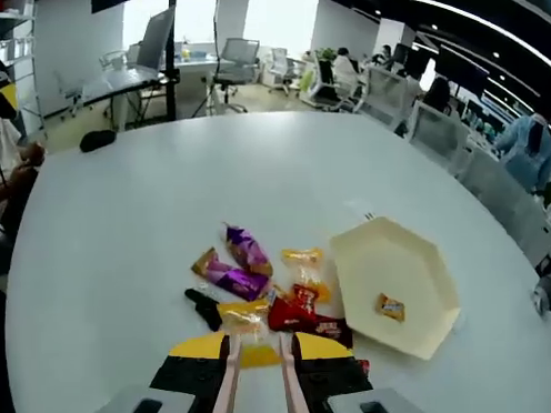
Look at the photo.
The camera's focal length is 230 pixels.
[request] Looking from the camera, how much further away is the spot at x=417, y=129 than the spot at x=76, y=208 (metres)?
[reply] 1.21
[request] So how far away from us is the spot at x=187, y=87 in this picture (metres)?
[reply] 2.06
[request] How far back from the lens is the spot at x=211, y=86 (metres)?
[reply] 1.89
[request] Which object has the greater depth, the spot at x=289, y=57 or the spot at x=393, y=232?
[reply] spot at x=289, y=57
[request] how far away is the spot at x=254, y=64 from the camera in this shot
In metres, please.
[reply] 2.32
